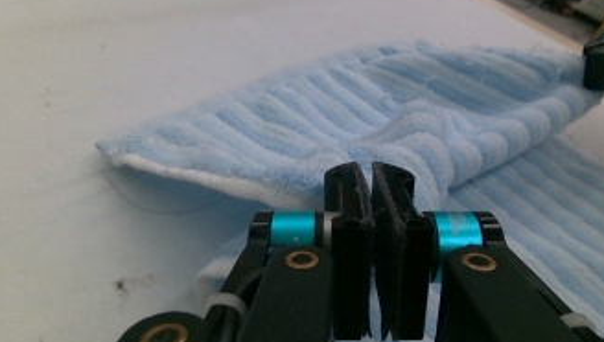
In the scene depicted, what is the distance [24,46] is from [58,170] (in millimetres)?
103

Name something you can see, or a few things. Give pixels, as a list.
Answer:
- towel [378, 113]

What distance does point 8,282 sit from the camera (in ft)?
0.45

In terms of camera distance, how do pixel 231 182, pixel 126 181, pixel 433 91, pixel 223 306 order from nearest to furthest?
pixel 223 306 → pixel 231 182 → pixel 126 181 → pixel 433 91

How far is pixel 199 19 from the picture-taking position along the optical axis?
0.30 m

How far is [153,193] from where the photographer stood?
175mm

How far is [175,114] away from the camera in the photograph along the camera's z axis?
0.21 meters

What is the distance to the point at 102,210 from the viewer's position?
0.17 meters

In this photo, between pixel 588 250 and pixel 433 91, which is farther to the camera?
pixel 433 91

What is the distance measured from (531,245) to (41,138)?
0.786 ft

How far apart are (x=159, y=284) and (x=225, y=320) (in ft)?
0.32

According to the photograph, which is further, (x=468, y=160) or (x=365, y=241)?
(x=468, y=160)

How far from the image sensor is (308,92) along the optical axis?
244 mm

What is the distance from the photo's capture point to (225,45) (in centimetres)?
27.8

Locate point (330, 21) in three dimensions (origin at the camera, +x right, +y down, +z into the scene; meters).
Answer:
(0.025, -0.128, 0.342)

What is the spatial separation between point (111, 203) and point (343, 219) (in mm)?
123

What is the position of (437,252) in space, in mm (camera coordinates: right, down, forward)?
(27, 16, 78)

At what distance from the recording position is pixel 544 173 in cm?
23.9
